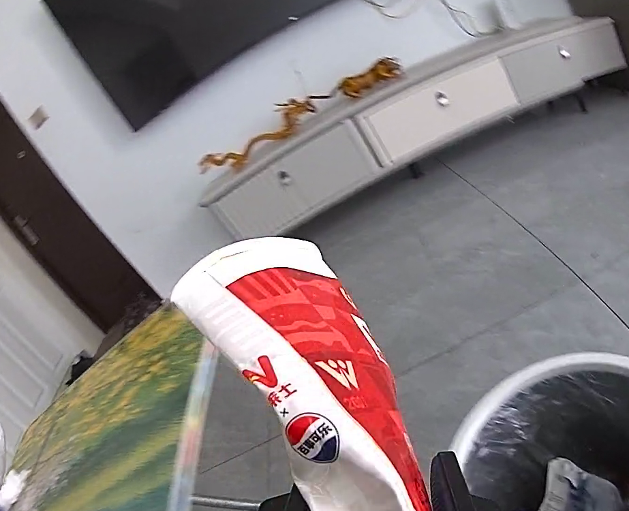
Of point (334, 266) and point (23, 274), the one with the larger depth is point (23, 274).
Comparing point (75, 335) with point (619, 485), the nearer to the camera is point (619, 485).
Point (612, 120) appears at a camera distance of 1.26 meters.
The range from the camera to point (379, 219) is 1.56 meters.
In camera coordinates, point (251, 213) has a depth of 1.58 meters.
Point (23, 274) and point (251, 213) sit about 1.96 meters from each other.
